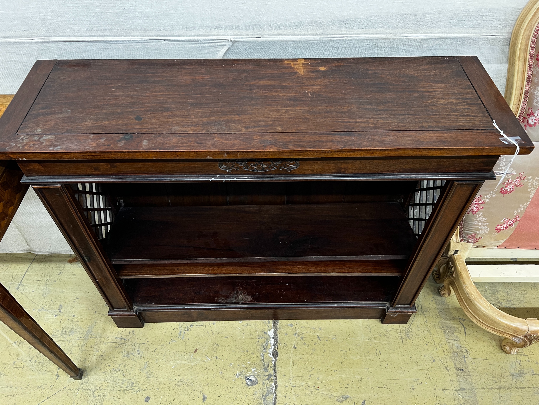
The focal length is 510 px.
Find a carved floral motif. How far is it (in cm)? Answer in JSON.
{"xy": [257, 165], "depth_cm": 108.0}
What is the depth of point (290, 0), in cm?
122.9
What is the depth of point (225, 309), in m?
1.538
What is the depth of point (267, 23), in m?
1.268
